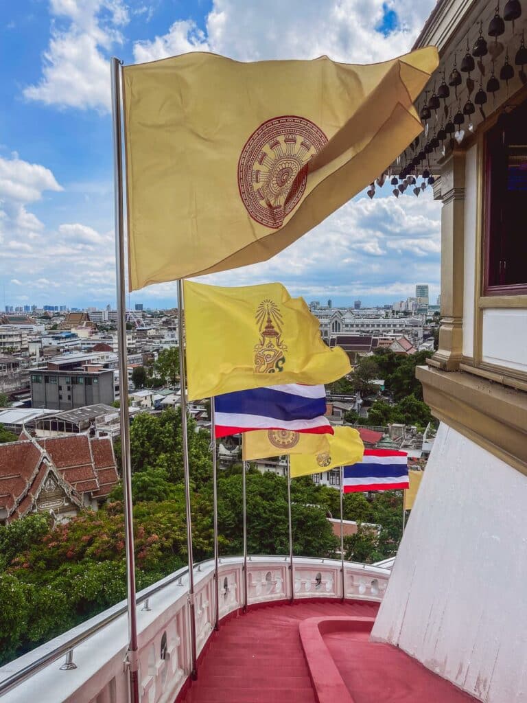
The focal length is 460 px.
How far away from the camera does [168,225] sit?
2502 mm

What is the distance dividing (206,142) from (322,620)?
4570 mm

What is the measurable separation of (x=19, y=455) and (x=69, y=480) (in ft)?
7.98

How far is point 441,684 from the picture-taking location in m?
3.35

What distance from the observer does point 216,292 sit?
4.38m

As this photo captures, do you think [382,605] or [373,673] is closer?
[373,673]

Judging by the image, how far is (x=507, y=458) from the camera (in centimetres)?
300

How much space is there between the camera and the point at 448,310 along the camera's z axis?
4.13 metres

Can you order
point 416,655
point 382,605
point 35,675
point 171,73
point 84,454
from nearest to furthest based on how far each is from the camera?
point 35,675 → point 171,73 → point 416,655 → point 382,605 → point 84,454

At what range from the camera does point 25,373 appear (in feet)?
211

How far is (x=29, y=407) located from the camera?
5088 cm

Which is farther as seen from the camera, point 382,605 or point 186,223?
point 382,605

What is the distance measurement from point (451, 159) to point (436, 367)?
72.4 inches

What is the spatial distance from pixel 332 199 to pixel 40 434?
37.1 m

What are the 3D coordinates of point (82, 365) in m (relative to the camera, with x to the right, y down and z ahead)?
(-22.21, 1.72, 55.94)

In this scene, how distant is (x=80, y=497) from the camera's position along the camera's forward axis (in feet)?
66.2

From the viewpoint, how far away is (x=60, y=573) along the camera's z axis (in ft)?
40.5

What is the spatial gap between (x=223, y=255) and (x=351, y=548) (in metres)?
15.0

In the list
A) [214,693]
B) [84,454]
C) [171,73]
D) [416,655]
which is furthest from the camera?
[84,454]

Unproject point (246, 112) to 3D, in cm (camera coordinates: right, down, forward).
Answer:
(-9, -128, 245)

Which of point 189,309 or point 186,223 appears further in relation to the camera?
point 189,309

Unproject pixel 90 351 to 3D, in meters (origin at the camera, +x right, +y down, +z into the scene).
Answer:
(-29.26, 0.06, 77.19)

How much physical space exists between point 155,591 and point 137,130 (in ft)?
9.76
